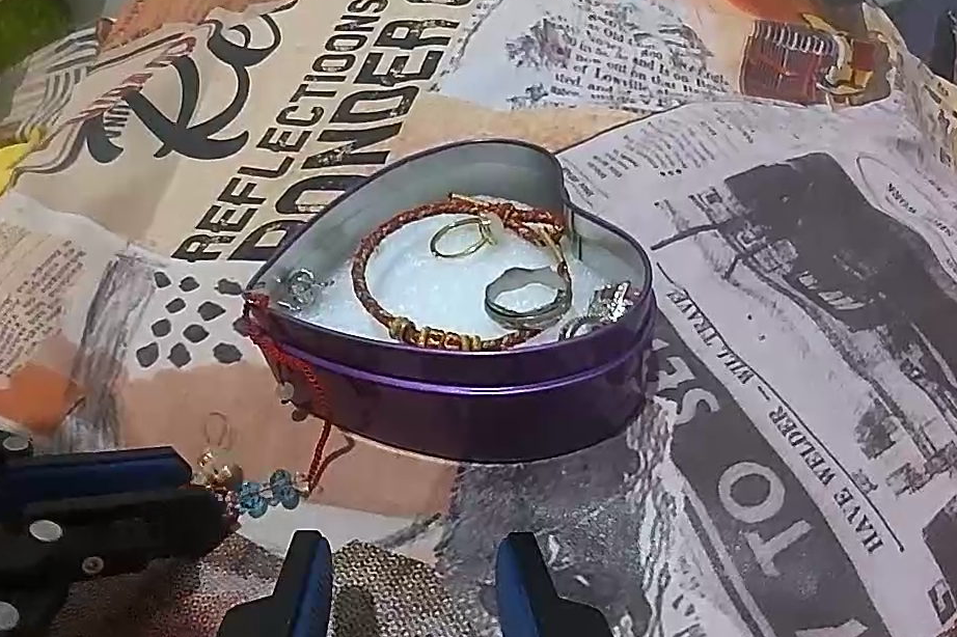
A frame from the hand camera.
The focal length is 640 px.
<question>The purple-rimmed silver tin seen at (531, 400) is fixed in place; which horizontal direction should the bed cover seen at (890, 486) be shifted to reach it?</question>
<answer>left</answer>
<question>I'm curious, is the purple-rimmed silver tin seen at (531, 400) wider than 21cm? True or false?</question>
<answer>false</answer>
